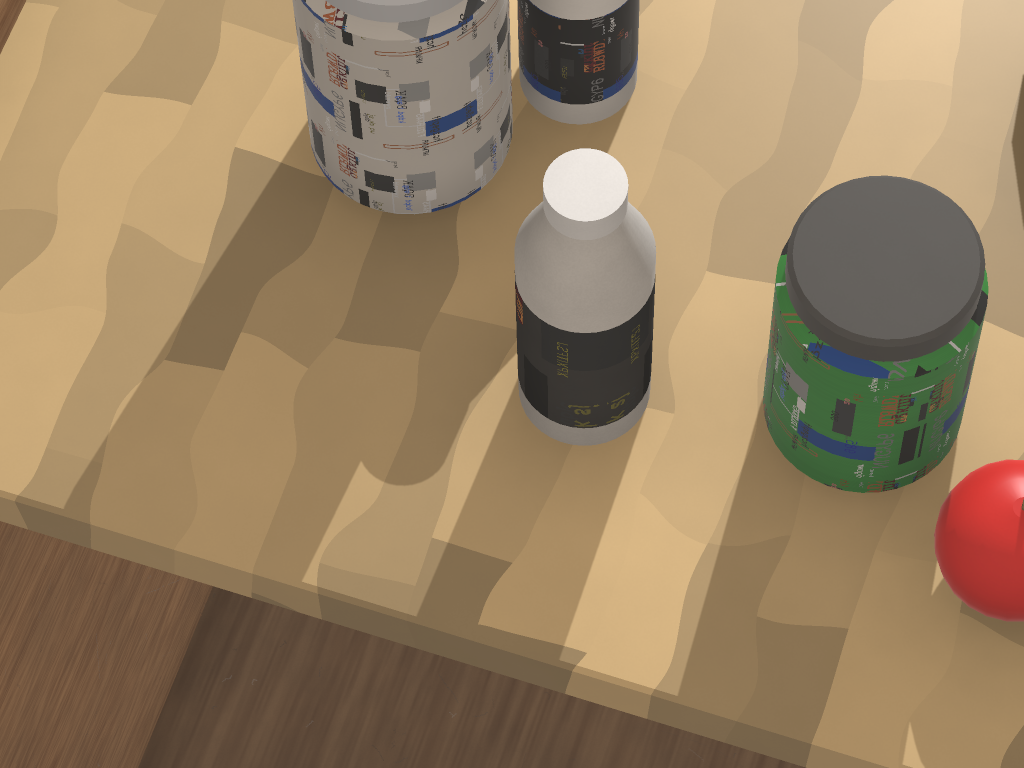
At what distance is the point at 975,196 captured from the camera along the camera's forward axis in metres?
1.366

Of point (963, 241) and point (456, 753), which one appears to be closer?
point (963, 241)

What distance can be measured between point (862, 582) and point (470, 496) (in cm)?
15.3

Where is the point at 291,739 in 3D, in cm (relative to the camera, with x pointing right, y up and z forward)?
(-12.9, -20.8, 198.6)

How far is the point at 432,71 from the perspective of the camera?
50.05 inches

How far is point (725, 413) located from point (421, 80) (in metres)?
0.178

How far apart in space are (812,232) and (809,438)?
0.304ft

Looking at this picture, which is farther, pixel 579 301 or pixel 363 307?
pixel 363 307

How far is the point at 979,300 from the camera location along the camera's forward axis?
1227mm

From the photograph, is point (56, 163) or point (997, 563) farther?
point (56, 163)

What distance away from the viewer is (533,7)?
132.4 cm

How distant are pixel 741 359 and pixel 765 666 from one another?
131mm

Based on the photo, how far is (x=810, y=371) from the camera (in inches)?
48.55

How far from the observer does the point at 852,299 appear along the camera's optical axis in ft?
3.965

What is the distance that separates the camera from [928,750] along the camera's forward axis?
1.255 meters

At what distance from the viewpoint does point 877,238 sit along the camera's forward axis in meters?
1.220

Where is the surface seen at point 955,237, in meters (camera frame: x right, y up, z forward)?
(0.159, 0.053, 1.220)
